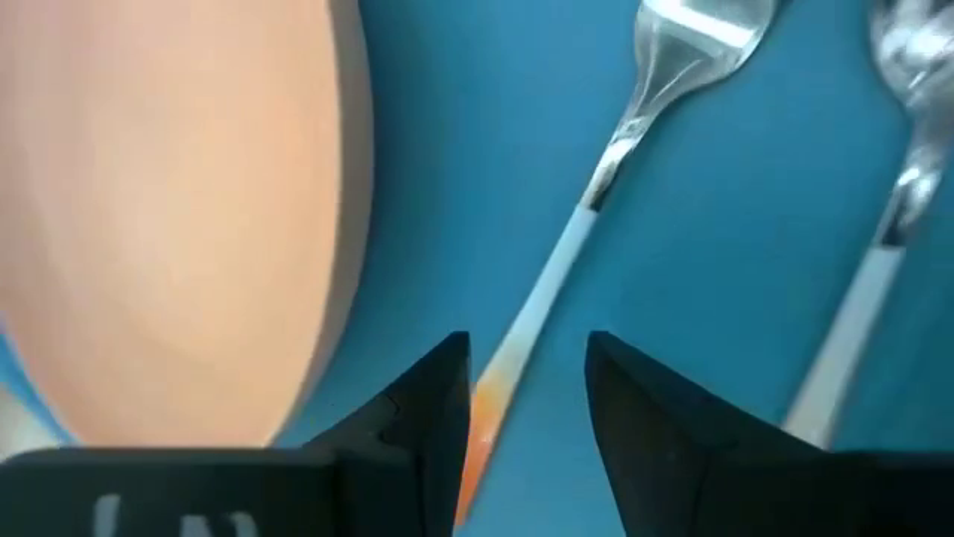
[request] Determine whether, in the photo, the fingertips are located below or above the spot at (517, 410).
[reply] Above
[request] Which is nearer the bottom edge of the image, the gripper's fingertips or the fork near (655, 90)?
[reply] The gripper's fingertips
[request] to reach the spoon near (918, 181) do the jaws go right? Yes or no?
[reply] Yes
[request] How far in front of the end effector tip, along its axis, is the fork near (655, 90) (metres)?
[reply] 0.020 metres
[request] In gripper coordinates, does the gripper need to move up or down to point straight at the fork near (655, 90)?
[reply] Up
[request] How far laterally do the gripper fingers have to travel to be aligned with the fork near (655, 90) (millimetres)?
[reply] 28 millimetres to the right
